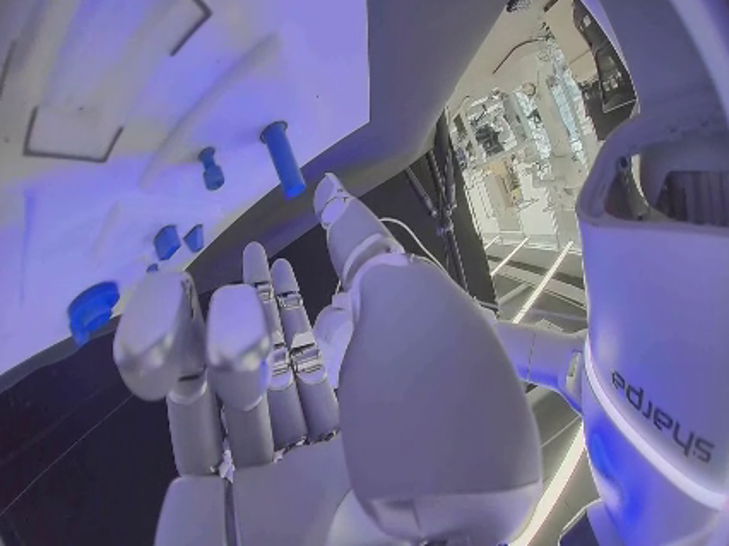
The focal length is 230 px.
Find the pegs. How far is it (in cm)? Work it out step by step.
Pixel: (283, 156)
Edge pixels: (270, 123), (293, 197)
Apparent size = √((293 - 270)² + (197 - 123)²) = 77 px
Physical size ≈ 4.8 cm
Distance from the camera = focal length × physical size / apparent size = 230 × 4.8 / 77 = 14.3 cm
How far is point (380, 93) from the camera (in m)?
0.187
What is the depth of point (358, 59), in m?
0.129
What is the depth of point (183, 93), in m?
0.075
